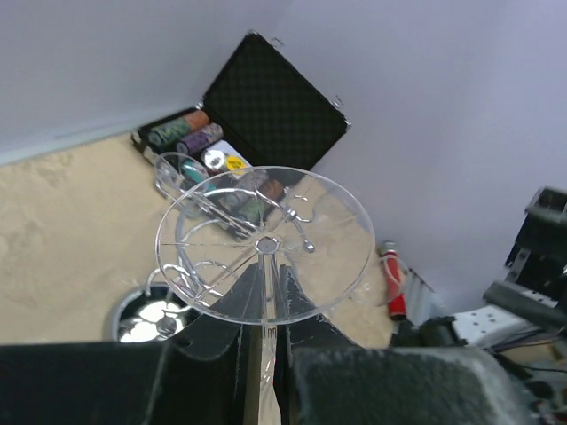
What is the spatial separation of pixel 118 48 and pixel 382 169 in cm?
66.1

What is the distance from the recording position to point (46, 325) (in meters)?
0.42

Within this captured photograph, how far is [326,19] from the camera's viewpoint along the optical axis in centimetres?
83.5

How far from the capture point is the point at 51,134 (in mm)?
582

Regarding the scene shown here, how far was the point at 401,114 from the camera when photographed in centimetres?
84.4

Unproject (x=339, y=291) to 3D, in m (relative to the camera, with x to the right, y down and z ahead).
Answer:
(0.015, 0.021, 0.091)

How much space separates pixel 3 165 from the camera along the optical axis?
50.7cm

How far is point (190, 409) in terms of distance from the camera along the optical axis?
0.06m

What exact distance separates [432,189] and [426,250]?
184 mm

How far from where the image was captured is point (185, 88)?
2.633 ft

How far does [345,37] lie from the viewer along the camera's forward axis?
2.729 feet

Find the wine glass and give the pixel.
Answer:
(264, 243)

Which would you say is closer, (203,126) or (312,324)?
(312,324)

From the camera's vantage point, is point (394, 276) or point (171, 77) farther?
point (394, 276)

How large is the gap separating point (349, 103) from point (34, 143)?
0.68 m

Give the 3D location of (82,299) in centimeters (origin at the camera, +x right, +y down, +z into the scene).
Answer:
(-27.1, 11.7, 46.4)

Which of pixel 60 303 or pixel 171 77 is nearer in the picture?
pixel 60 303

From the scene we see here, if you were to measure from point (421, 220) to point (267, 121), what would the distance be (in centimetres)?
48.8
